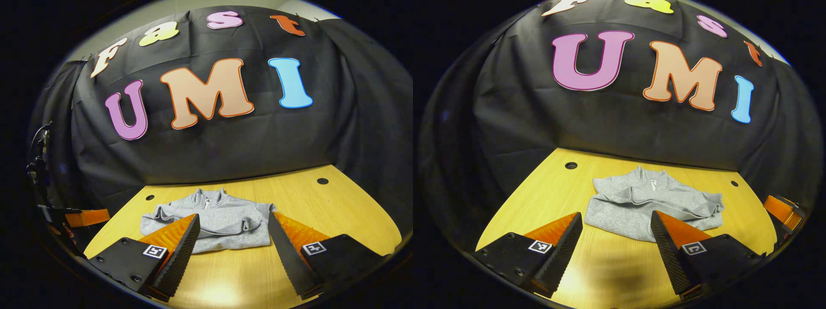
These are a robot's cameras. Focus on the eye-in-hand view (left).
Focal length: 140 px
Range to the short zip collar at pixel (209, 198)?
22 inches.

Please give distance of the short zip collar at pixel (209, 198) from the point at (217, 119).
15 inches.

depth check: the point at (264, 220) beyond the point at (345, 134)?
No.

